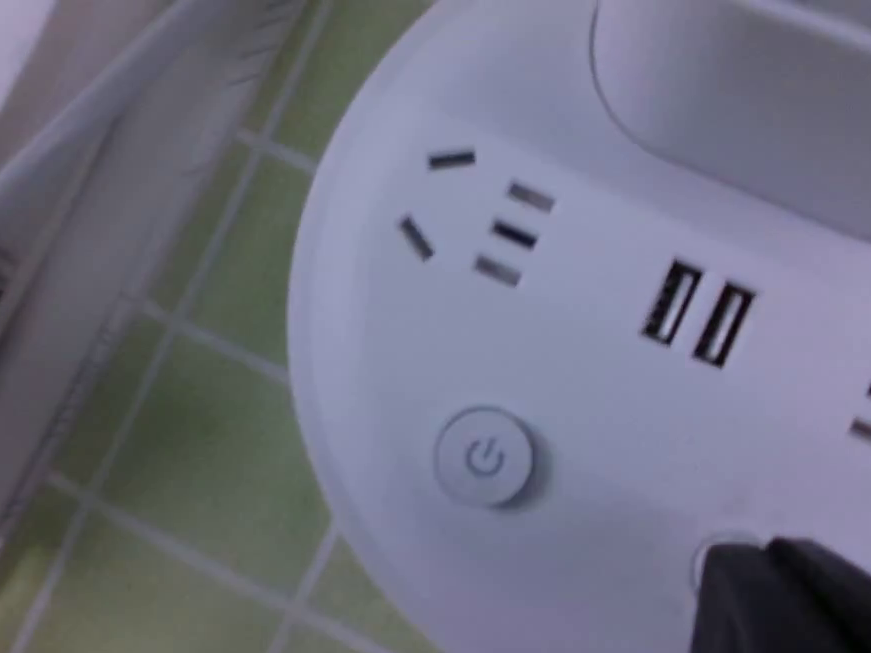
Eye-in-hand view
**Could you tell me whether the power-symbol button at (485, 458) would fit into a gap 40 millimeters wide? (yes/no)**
yes

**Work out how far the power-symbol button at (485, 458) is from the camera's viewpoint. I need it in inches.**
approximately 6.0 inches

